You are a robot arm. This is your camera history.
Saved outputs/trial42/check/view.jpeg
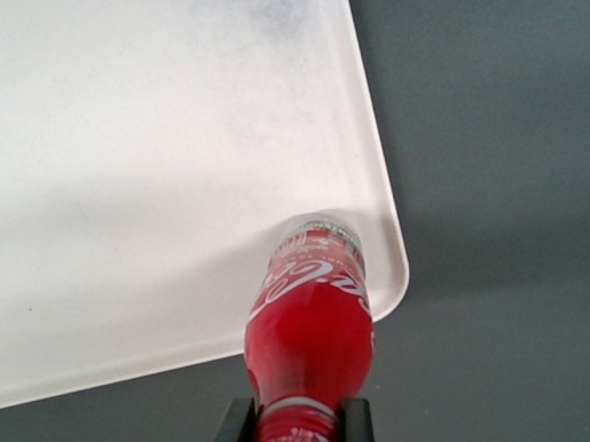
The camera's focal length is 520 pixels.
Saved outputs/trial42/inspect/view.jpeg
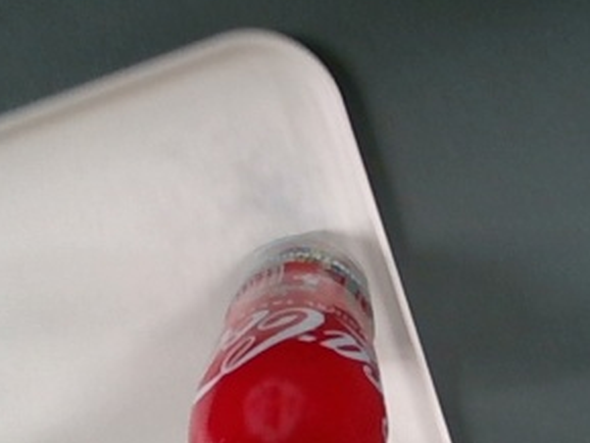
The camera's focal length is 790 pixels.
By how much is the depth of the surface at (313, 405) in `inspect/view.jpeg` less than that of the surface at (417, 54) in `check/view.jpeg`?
3.8 inches
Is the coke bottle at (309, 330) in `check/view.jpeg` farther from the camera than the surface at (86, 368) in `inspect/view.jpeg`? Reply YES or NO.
NO
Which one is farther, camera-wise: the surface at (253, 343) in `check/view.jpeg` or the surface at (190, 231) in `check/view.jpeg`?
The surface at (190, 231) in `check/view.jpeg`
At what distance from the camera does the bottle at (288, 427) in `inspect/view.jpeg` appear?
~7.0 inches
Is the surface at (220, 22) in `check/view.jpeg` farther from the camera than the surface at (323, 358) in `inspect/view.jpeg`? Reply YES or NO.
YES
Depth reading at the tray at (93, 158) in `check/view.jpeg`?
~11.9 inches
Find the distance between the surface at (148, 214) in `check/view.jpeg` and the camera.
~12.3 inches
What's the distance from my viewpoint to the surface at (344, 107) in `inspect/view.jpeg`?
~11.7 inches
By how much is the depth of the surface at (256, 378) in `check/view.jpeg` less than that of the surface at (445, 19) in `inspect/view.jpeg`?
4.5 inches
